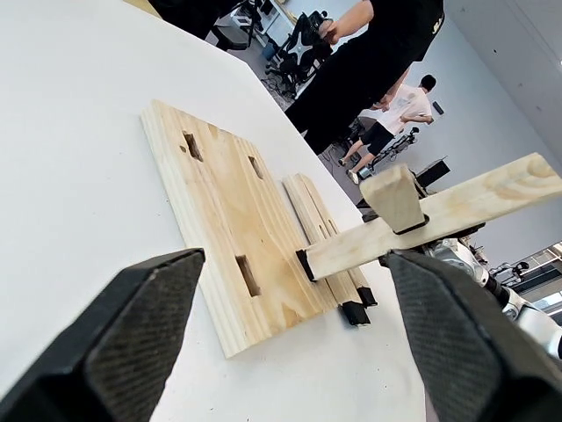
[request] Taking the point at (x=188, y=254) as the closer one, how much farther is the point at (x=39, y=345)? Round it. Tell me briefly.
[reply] Approximately 4 centimetres.
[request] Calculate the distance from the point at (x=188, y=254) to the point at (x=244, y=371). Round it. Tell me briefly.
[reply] Roughly 14 centimetres.
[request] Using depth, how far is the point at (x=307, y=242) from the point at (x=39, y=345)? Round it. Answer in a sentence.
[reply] It's about 29 centimetres.
